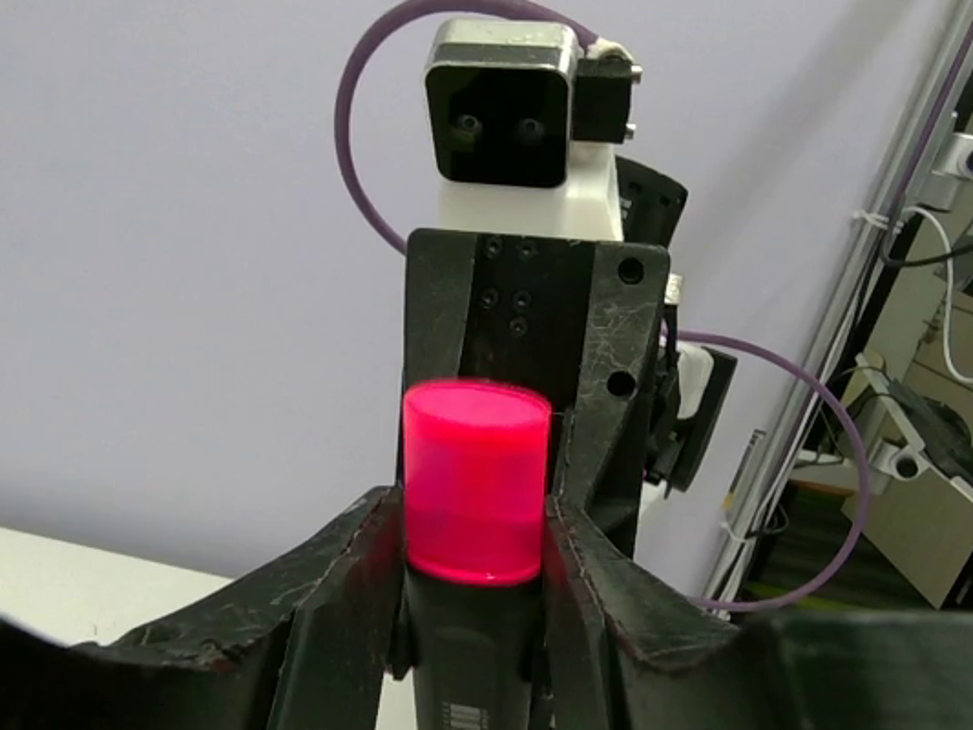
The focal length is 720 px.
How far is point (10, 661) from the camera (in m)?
0.04
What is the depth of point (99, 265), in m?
0.73
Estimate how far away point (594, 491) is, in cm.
19.6
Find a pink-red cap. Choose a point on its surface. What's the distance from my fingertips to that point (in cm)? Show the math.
Where the fingertips would meet: pixel (467, 510), depth ≈ 14.9 cm
Pink-red cap: pixel (473, 433), depth ≈ 12.1 cm
Ahead = object depth - fingertip depth = 12.1 - 14.9 = -2.8 cm
Right of the fingertips ≈ 0.2 cm
Down from the fingertips ≈ -1.6 cm
Total distance = √(ahead² + right² + down²) = √((-2.8)² + 0.2² + (-1.6)²) = 3.2 cm
